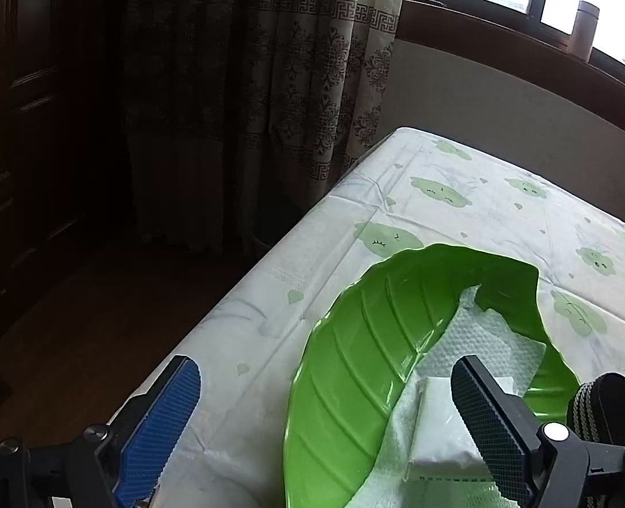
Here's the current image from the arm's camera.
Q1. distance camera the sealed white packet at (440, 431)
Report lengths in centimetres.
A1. 13.4 centimetres.

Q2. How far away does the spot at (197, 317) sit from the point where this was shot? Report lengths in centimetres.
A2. 103.9 centimetres.

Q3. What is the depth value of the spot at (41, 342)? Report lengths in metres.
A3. 0.873 metres.

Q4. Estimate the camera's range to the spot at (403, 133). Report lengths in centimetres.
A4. 49.2 centimetres.

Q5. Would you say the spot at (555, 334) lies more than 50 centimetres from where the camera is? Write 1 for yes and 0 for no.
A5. 0

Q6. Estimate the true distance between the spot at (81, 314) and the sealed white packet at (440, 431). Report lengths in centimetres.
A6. 118.5 centimetres.

